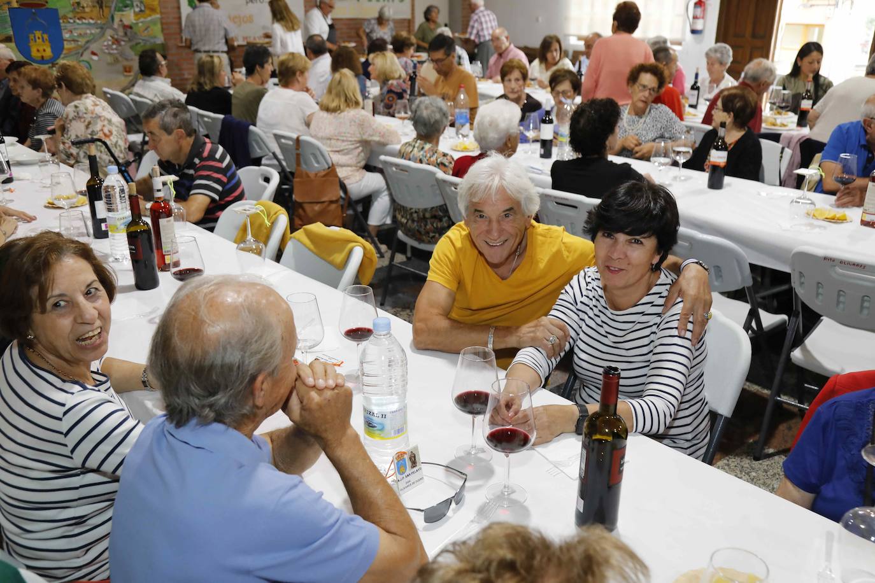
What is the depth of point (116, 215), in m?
2.822
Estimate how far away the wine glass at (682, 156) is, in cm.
407.8
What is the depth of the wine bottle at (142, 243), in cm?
247.9
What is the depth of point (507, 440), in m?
1.329
